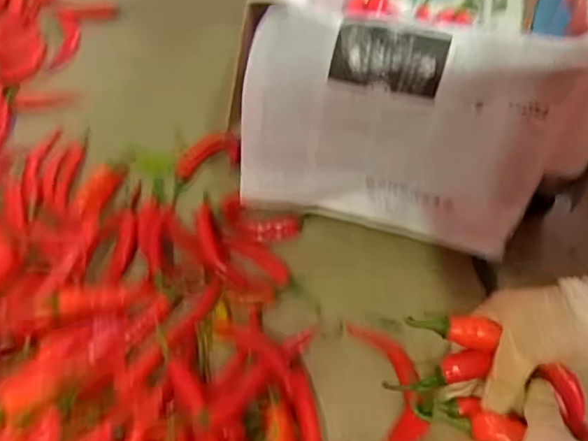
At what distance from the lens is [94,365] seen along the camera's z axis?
52.3cm

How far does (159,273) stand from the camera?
576 millimetres

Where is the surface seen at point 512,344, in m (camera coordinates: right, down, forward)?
(0.147, 0.084, 0.361)

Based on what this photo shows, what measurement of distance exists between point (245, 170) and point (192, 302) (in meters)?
0.153

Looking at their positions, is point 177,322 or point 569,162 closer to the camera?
point 569,162

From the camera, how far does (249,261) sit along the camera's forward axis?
0.585m

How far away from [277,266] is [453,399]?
0.825 ft

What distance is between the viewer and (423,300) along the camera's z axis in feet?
1.825

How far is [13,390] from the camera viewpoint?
1.619 ft

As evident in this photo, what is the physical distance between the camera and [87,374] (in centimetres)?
51.4

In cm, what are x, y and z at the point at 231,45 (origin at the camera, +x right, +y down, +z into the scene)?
(-10.1, -28.5, 88.2)

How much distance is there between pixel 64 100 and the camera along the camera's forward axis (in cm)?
78.0

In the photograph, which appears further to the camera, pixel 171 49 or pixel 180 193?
pixel 171 49

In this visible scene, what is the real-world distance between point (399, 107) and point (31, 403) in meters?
0.396

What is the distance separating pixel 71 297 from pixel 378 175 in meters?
0.317

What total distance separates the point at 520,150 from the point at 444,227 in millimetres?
109

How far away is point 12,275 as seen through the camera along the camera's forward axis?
576 millimetres

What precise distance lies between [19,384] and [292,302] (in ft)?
0.813

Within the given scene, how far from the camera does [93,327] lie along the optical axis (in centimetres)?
54.7

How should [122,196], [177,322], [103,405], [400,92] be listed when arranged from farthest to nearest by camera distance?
[122,196]
[177,322]
[103,405]
[400,92]

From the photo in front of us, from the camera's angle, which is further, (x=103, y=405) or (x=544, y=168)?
(x=103, y=405)

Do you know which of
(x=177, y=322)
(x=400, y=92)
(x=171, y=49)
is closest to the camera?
(x=400, y=92)

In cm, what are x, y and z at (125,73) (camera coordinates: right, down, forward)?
(-26.9, -23.7, 88.4)
